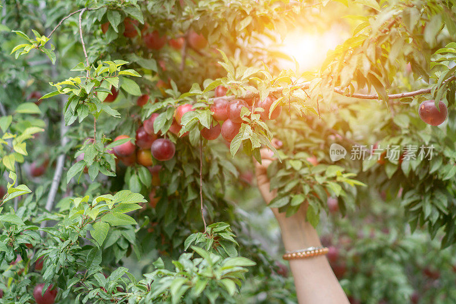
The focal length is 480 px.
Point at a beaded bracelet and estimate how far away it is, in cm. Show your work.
Location: (305, 253)
Endpoints: (282, 257), (327, 250)
Size in pixels = √((327 − 282)² + (257 − 250)²) = 46 px
Actual size ≈ 6.3 cm
Distance = focal length × actual size ÷ size in pixels = 480 × 6.3 ÷ 46 = 65.7 cm
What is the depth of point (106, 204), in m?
0.513
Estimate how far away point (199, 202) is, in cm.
63.7
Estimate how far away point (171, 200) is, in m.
0.657
